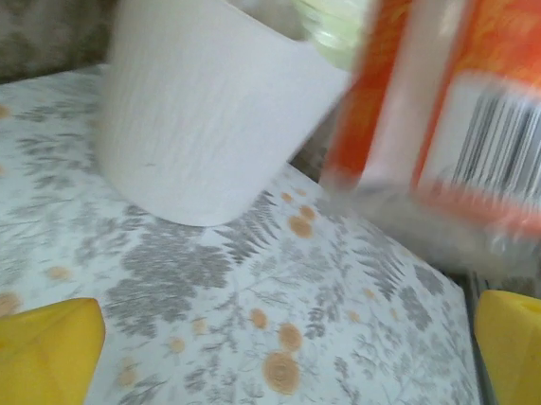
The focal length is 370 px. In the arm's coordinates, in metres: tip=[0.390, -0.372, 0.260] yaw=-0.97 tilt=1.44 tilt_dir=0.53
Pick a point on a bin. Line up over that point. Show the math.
Bin: at (190, 112)
Going straight down, the gripper lands: below the image
Offset right in the image ~ -0.047 m
Offset up in the image ~ 0.242 m
Image right, in the arm's axes = (cos(yaw), sin(yaw)) = (cos(-0.97), sin(-0.97)) = (0.565, -0.825)
Image up, in the arm's axes = (-sin(yaw), cos(yaw)) = (0.825, 0.565)
Move = offset right * image right + offset up * image up = -0.047 * (0.565, -0.825) + 0.242 * (0.825, 0.565) = (0.173, 0.176) m
New position = tip + move = (0.390, -0.372) + (0.173, 0.176) = (0.563, -0.196) m
Distance to move = sqrt(0.173**2 + 0.176**2) = 0.247 m
Lined up before moving (within 0.02 m)? 0.247 >= 0.02, so no
